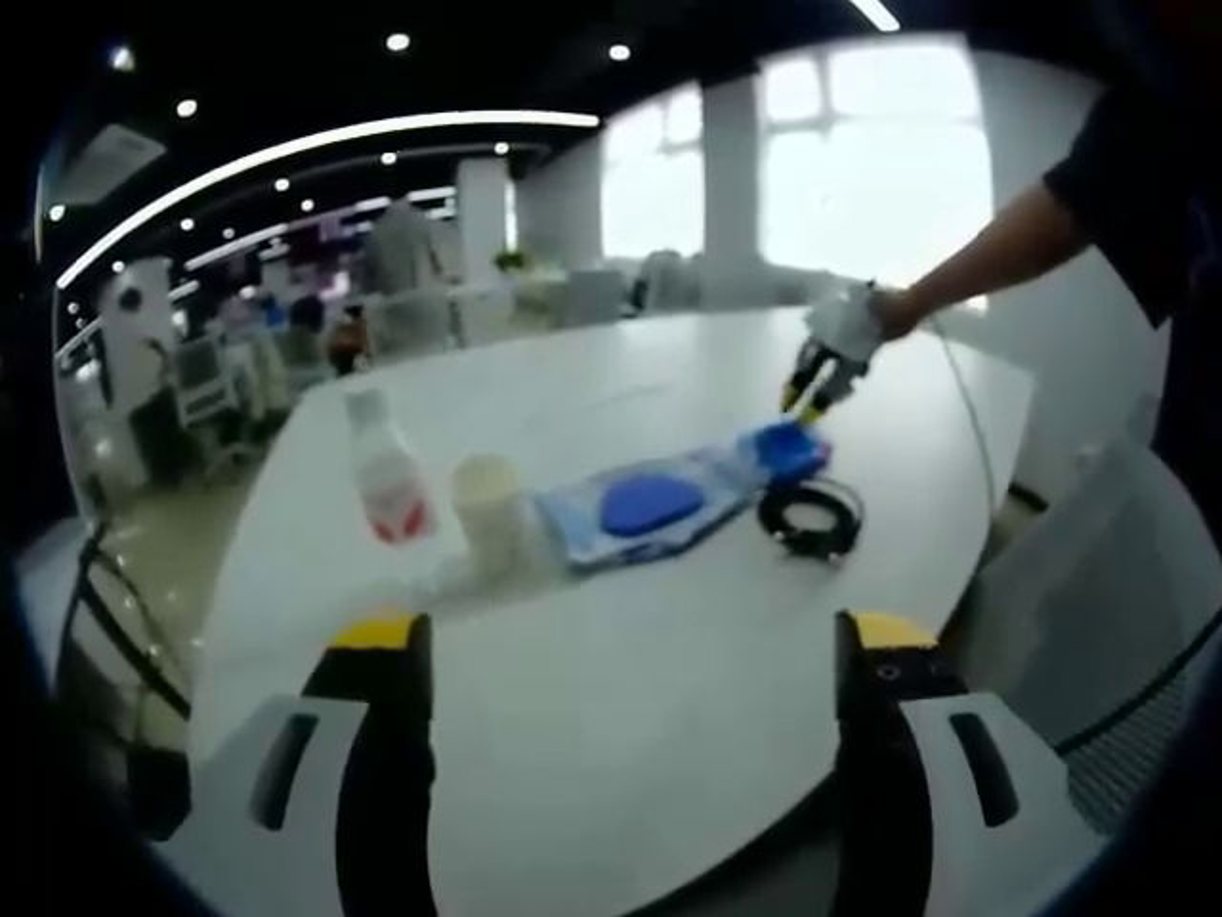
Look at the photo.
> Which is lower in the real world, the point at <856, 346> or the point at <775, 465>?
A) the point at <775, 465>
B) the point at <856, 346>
A
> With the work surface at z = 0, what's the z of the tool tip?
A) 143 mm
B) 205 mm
A
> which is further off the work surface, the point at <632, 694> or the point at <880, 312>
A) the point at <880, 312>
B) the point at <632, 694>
A
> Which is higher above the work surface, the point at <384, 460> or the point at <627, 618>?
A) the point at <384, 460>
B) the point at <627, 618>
A
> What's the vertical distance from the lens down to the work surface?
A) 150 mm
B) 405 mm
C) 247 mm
C
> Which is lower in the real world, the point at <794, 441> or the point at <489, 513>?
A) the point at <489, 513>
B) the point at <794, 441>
B
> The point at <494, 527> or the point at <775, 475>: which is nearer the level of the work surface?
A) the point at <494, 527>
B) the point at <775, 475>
B
